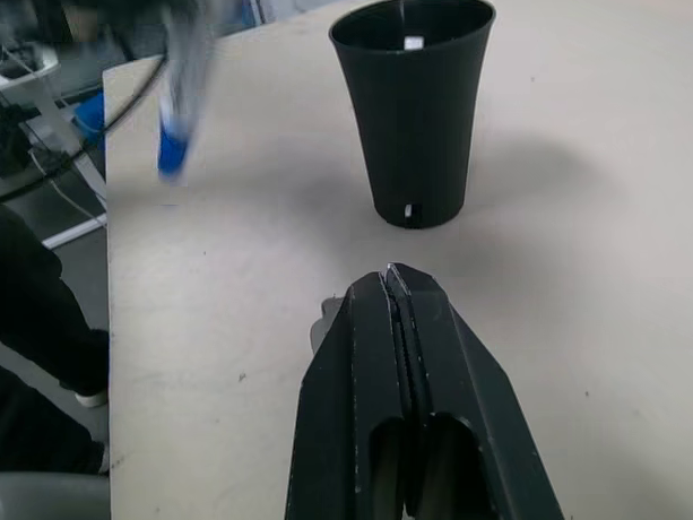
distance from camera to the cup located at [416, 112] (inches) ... 8.1
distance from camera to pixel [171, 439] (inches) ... 7.7
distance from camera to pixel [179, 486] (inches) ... 7.1
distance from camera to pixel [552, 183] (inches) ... 10.3
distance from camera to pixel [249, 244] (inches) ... 10.9
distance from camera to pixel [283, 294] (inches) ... 9.5
